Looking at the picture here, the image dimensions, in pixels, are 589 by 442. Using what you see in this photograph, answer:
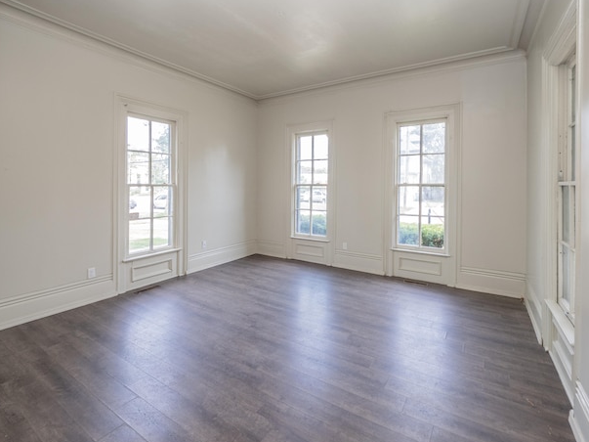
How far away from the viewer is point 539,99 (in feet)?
9.21

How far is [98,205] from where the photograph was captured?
375 centimetres

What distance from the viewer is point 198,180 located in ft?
16.4

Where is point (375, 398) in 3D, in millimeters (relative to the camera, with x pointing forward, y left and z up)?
(1973, -518, -1129)

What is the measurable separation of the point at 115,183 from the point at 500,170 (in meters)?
4.79

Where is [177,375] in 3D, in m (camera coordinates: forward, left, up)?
(2.24, 0.83, -1.10)

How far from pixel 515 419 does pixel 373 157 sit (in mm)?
3712

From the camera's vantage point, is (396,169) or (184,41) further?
(396,169)

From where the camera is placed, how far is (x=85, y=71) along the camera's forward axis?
3571mm

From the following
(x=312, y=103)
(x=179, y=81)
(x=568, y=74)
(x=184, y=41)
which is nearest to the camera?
(x=568, y=74)

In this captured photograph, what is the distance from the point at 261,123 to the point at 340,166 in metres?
1.95

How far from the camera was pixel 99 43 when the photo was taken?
365 centimetres

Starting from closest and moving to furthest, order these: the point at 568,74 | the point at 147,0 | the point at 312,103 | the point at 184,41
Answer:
the point at 568,74
the point at 147,0
the point at 184,41
the point at 312,103

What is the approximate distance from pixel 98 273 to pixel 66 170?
4.01ft

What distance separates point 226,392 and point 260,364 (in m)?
0.38

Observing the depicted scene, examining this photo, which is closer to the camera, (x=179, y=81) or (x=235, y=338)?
(x=235, y=338)

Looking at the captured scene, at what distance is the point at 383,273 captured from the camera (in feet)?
15.7

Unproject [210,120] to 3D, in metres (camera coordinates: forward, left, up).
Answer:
(5.15, 1.37, 1.64)

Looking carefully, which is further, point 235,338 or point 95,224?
point 95,224

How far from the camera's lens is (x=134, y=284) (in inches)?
164

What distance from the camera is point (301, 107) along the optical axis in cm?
555

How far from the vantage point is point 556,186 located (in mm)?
2481

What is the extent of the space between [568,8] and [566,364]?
2306mm
